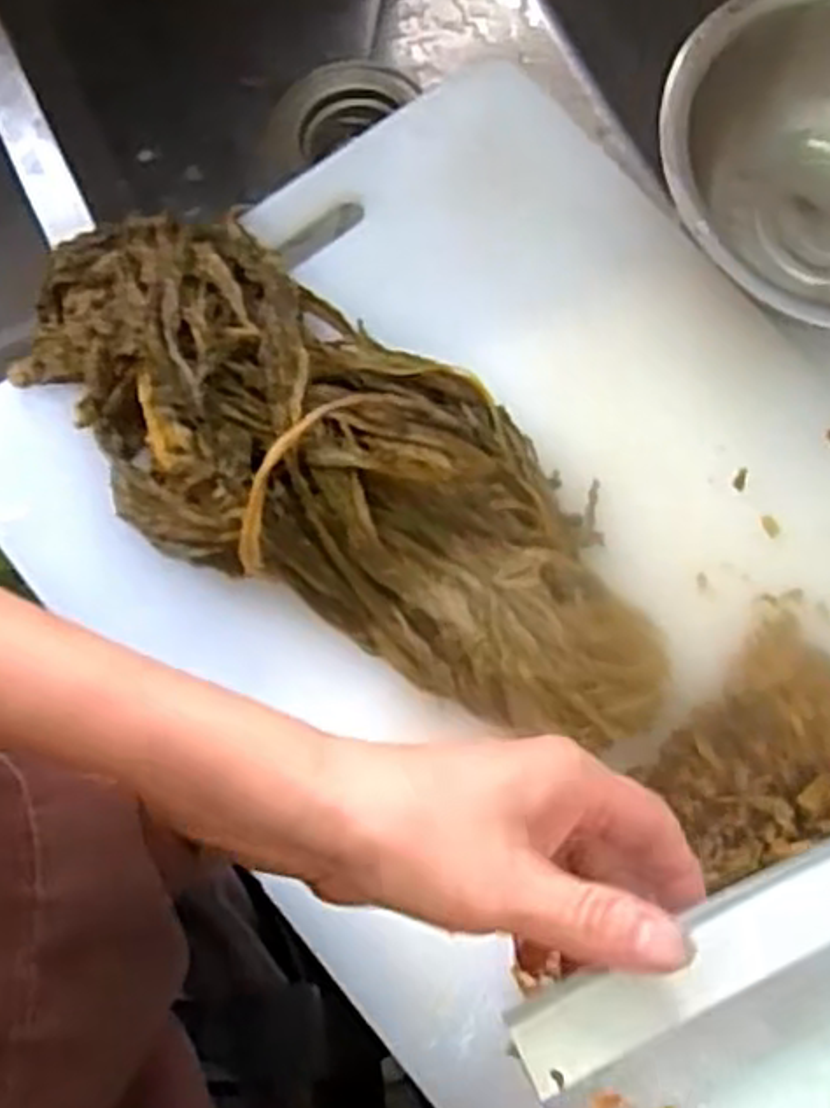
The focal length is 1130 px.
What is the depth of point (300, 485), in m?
0.46
